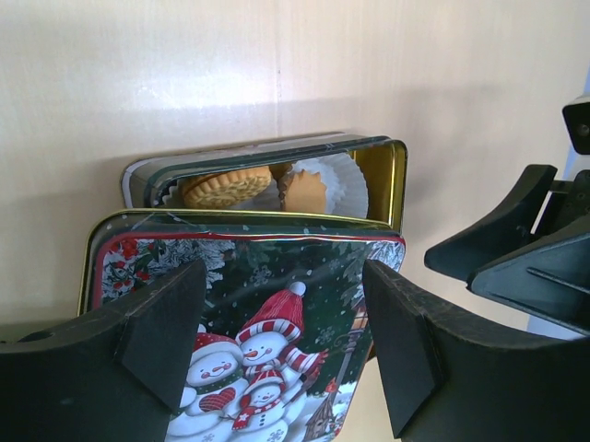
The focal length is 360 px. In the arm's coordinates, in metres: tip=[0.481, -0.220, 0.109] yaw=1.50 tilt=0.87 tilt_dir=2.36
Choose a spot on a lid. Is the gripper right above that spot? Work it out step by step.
Lid: pixel (249, 304)
Going straight down, the gripper lands at: (262, 255)
Offset right in the picture ≈ -0.005 m
Offset up in the picture ≈ -0.025 m
Picture right, in the arm's axes = (cos(yaw), sin(yaw)) = (cos(1.50), sin(1.50)) = (0.071, 0.997)
Picture up, in the arm's axes = (-sin(yaw), cos(yaw)) = (-0.997, 0.071)
Move = offset right × picture right + offset up × picture up = -0.005 × (0.071, 0.997) + (-0.025) × (-0.997, 0.071) = (0.025, -0.007) m
New position = tip + move = (0.481, -0.220) + (0.025, -0.007) = (0.506, -0.227) m
Distance to move = √(0.025² + (-0.007)²) = 0.026 m
Lined up (within 0.02 m)? 0.026 ≥ 0.02, so no
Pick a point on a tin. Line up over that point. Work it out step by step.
Tin: pixel (380, 164)
Going straight down, the gripper lands at: (262, 255)
Offset right in the picture ≈ 0.119 m
Offset up in the picture ≈ 0.030 m
Picture right, in the arm's axes = (cos(yaw), sin(yaw)) = (cos(1.50), sin(1.50)) = (0.071, 0.997)
Picture up, in the arm's axes = (-sin(yaw), cos(yaw)) = (-0.997, 0.071)
Move = offset right × picture right + offset up × picture up = 0.119 × (0.071, 0.997) + 0.030 × (-0.997, 0.071) = (-0.021, 0.121) m
New position = tip + move = (0.481, -0.220) + (-0.021, 0.121) = (0.460, -0.099) m
Distance to move = √((-0.021)² + 0.121²) = 0.123 m
Lined up already (within 0.02 m)? 0.123 ≥ 0.02, so no
